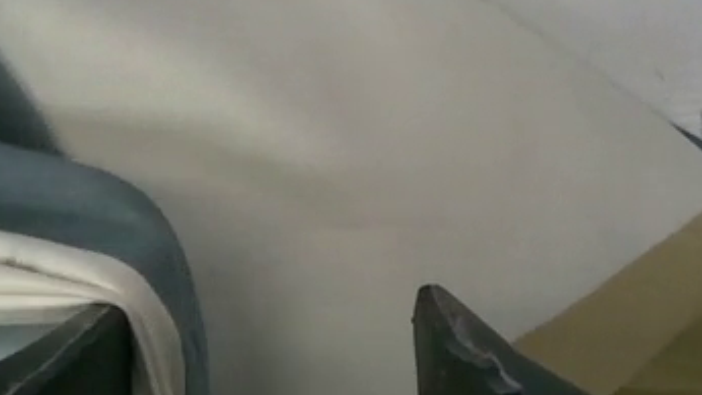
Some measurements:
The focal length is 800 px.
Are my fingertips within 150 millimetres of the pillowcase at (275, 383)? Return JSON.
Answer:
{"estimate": true}
